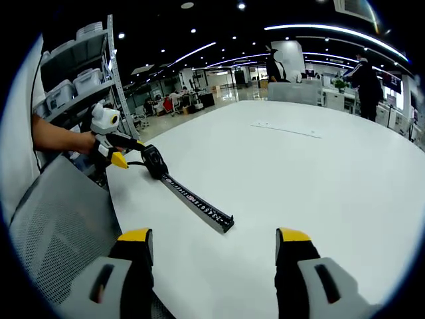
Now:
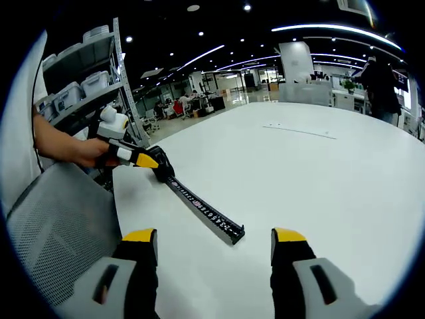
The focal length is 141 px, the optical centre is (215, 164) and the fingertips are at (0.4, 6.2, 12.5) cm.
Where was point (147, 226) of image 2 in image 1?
[142, 226]
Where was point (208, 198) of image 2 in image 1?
[201, 193]
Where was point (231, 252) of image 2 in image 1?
[223, 241]
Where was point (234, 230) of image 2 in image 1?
[225, 220]
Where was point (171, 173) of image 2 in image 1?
[165, 171]
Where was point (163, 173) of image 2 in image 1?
[157, 171]
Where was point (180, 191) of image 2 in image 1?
[174, 187]
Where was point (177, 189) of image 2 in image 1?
[171, 185]
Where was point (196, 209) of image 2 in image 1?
[191, 203]
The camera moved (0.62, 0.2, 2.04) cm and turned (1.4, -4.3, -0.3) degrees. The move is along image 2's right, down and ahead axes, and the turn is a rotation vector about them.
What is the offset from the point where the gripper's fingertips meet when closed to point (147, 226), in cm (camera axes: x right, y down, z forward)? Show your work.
Same point in image 1: (142, 226)
Lens distortion: too large to triangulate
Depth ≈ 22.8 cm
Right of the camera ≈ -13.1 cm
Down from the camera ≈ 12.0 cm
From the fingertips = (right, down, depth) - fingertips = (-13.1, 12.0, 22.8) - (0.4, 6.2, 12.5) = (-13.5, 5.8, 10.3) cm
Between the fingers? no
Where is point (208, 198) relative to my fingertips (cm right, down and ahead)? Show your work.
Same point in image 1: (201, 193)
Lens distortion: small
Corrected for the turn = (201, 193) rotated by (-1.4, 4.3, 0.3) degrees = (211, 196)
Parallax in x = 211 - 208 = 3 px, too small to triangulate
Depth ≈ 26.4 cm
Right of the camera = (x - centre x) × depth / focal length = (208 - 215) × 26.4 / 141 = -1.3 cm
Down from the camera = (y - centre y) × depth / focal length = (198 - 164) × 26.4 / 141 = 6.4 cm
From the fingertips = (right, down, depth) - fingertips = (-1.3, 6.4, 26.4) - (0.4, 6.2, 12.5) = (-1.7, 0.2, 13.9) cm
Between the fingers? no
